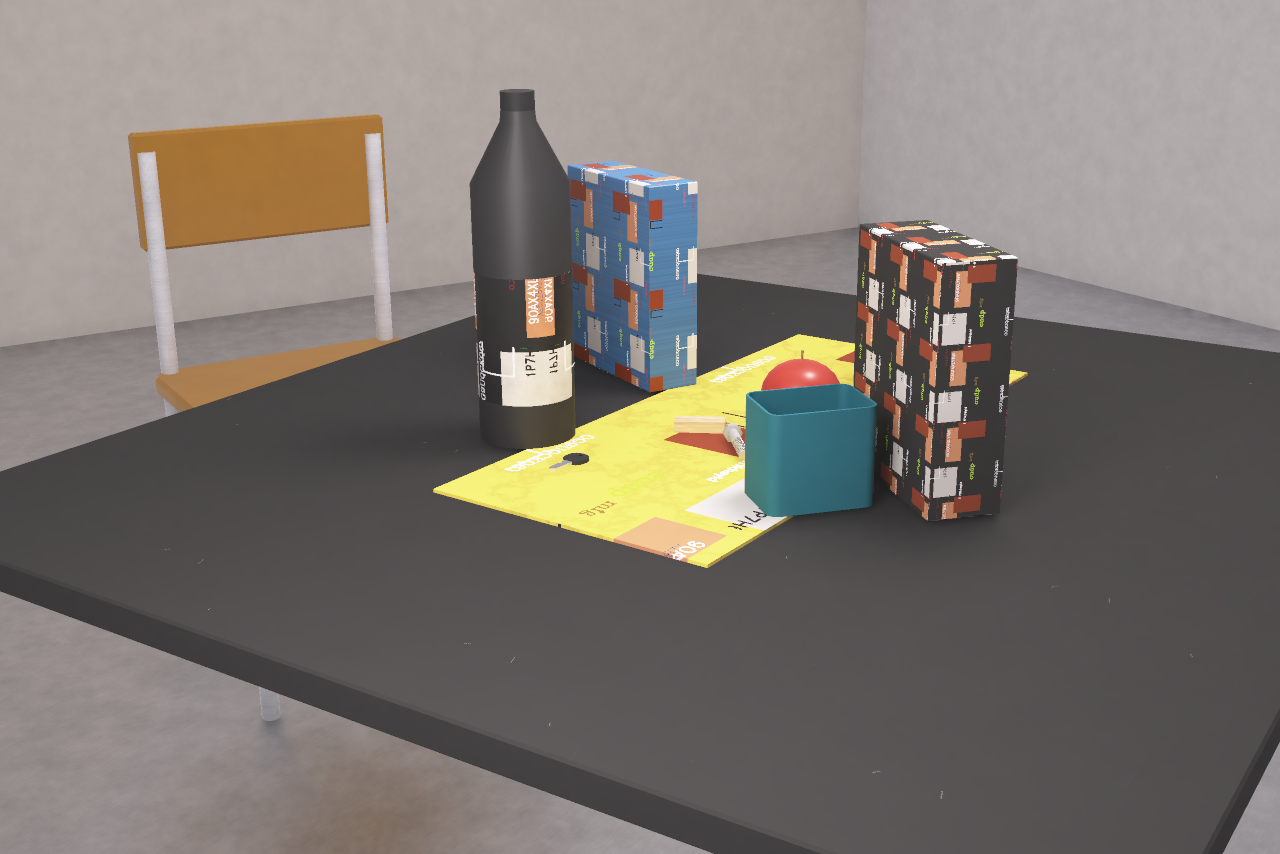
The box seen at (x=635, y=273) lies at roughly 5.0 ft from the camera.
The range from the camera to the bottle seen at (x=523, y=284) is 4.3 ft.
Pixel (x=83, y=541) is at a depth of 3.9 ft.
